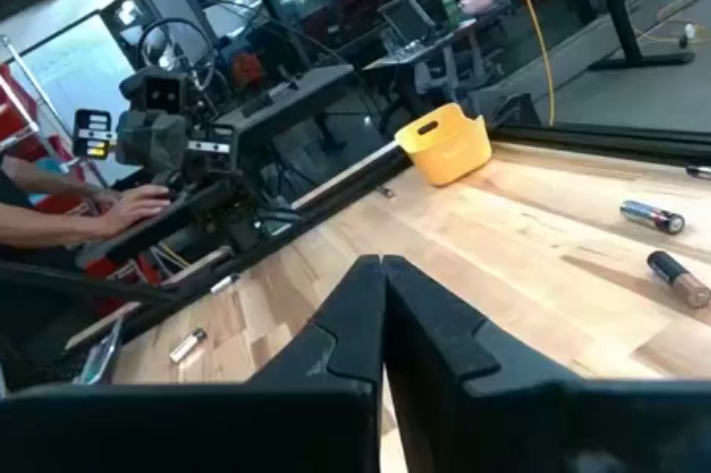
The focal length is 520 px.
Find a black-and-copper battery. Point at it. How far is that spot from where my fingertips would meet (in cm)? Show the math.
Where the fingertips would meet: at (390, 278), depth ~ 10.9 cm
Black-and-copper battery: at (638, 212), depth ~ 39.9 cm
Ahead = object depth - fingertip depth = 39.9 - 10.9 = 29.0 cm
Right of the fingertips ~ 22.2 cm
Down from the fingertips ~ -0.1 cm
Distance = sqrt(ahead**2 + right**2 + down**2) = sqrt(29.0**2 + 22.2**2 + (-0.1)**2) = 36.5 cm
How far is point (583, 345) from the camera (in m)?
0.324
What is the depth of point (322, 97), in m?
1.228
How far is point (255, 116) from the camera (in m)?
1.239
